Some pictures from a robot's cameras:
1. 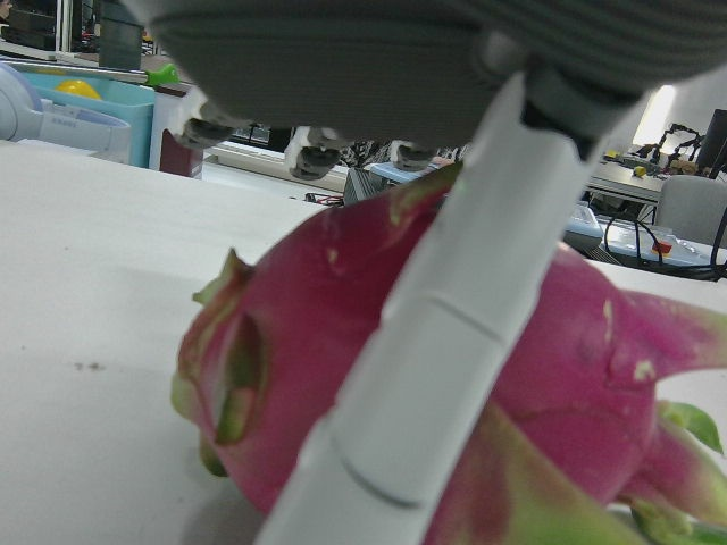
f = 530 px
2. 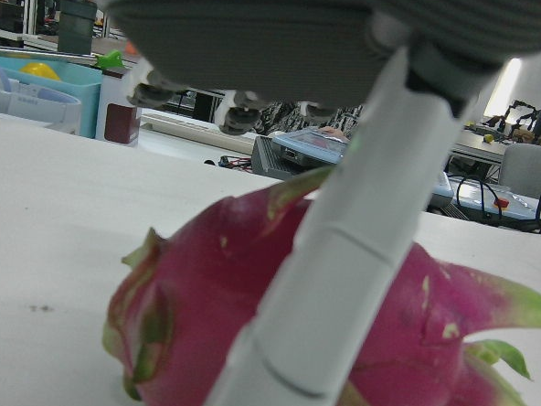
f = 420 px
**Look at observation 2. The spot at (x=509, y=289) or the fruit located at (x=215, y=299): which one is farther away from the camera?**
spot at (x=509, y=289)

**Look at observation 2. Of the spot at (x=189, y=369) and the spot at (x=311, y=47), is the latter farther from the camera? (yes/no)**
no

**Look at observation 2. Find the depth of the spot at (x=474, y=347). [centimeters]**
17.7

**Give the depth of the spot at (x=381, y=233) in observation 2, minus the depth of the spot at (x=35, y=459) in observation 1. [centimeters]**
-9.4

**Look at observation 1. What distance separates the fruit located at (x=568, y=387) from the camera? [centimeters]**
10.9

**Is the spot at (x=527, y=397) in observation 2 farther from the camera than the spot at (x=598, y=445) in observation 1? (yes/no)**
yes

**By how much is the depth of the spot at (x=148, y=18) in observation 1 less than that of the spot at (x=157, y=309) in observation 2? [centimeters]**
4.8

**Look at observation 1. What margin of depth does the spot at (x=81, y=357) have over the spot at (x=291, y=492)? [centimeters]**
14.4

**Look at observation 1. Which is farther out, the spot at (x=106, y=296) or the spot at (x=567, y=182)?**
spot at (x=106, y=296)

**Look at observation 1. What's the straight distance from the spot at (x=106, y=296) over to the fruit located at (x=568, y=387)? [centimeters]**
22.6

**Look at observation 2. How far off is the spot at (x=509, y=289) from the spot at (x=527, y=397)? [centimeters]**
13.8

